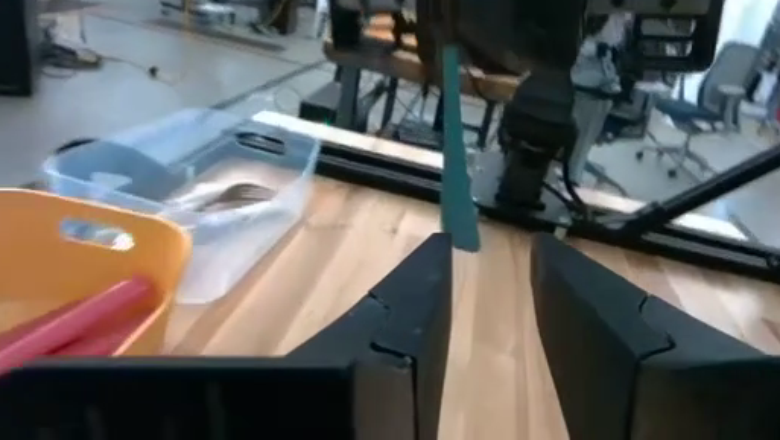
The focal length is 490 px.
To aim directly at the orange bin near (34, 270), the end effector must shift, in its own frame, down.
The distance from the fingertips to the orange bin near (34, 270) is 0.347m.
